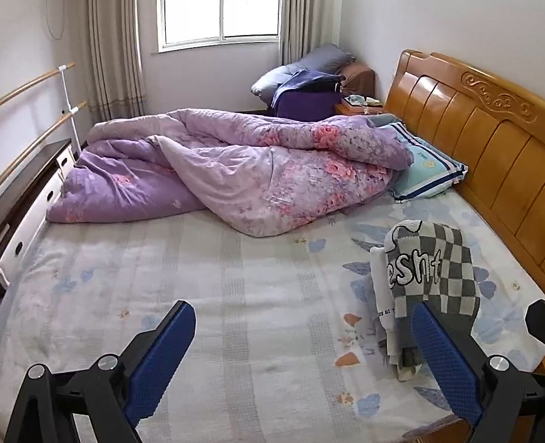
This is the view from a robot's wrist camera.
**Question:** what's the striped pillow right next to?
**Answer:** it's next to the bunched-up purple floral quilt.

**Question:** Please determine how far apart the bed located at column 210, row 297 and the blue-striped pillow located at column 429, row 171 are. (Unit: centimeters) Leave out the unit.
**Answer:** 105.4

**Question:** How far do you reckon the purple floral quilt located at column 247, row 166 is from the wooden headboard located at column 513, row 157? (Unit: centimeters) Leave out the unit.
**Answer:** 107.9

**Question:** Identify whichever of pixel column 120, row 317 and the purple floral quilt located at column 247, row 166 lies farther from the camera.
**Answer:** purple floral quilt located at column 247, row 166

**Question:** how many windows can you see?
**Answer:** there's one window.

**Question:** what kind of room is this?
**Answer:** it looks like a bedroom.

